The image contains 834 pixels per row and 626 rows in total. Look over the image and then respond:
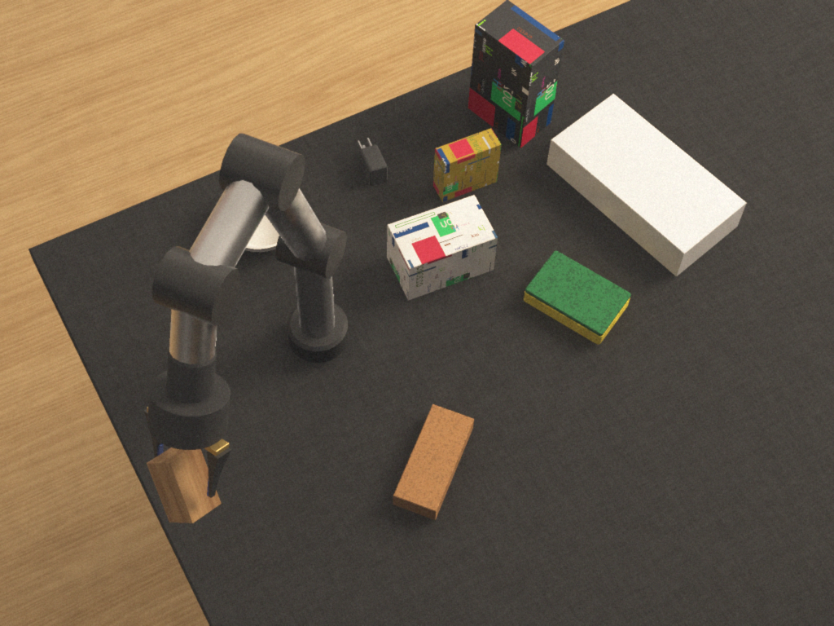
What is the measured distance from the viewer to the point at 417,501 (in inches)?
59.38

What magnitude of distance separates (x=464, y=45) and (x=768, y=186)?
1.413 meters

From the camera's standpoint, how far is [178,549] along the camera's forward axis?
1.501 metres

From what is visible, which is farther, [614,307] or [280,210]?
[614,307]

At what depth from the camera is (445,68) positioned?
303.3 centimetres

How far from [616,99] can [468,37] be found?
1.364 metres

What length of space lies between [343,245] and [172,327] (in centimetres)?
29.1

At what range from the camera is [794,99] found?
1.836 m

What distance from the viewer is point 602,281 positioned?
1.654 metres

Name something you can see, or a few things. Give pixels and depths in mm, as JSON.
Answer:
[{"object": "box", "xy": [645, 184], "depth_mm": 1697}]

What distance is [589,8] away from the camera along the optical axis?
123.22 inches

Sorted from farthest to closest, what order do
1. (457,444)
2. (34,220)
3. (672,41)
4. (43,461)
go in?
1. (34,220)
2. (43,461)
3. (672,41)
4. (457,444)

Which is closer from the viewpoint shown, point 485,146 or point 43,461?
point 485,146

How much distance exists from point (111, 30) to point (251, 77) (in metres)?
0.338

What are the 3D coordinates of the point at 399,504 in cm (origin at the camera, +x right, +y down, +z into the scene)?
(-1.9, 21.0, 152.6)

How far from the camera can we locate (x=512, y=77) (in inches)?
66.65

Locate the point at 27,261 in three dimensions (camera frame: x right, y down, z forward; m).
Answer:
(-0.769, -0.102, 2.758)

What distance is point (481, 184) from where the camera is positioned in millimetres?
1746
